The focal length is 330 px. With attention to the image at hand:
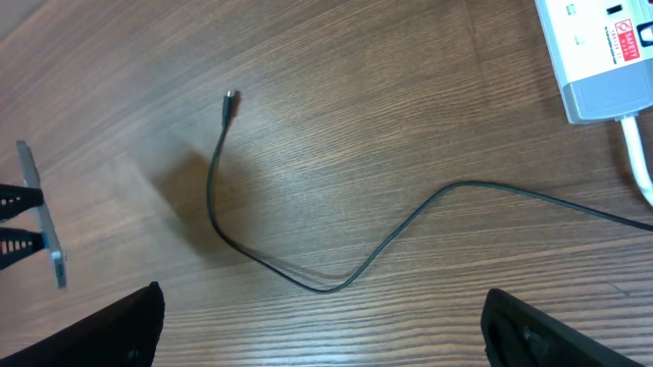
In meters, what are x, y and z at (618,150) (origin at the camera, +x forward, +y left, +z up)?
(0.246, -0.222, 0.024)

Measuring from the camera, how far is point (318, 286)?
34.8cm

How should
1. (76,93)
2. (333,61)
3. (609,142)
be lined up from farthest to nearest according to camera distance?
(76,93) → (333,61) → (609,142)

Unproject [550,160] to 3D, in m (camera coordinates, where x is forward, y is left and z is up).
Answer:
(0.263, -0.182, 0.018)

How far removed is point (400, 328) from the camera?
317 millimetres

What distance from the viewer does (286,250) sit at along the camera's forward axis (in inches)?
14.24

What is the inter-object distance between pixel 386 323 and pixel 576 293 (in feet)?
0.529

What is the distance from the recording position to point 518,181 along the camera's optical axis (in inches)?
10.73

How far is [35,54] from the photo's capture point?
1.722 feet

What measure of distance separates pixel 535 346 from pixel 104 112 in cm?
55.1

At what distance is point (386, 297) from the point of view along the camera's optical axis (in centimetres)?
32.1

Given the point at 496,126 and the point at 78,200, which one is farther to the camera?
the point at 78,200

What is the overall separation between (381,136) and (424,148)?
0.139ft

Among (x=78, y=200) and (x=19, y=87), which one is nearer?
(x=78, y=200)

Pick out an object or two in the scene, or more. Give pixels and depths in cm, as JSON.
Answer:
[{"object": "charger", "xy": [324, 291], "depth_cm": 34.5}, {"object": "socket", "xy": [597, 46], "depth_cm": 22.8}]

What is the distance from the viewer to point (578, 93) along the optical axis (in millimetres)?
235

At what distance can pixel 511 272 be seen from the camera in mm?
278

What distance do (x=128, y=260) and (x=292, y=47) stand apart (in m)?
0.368
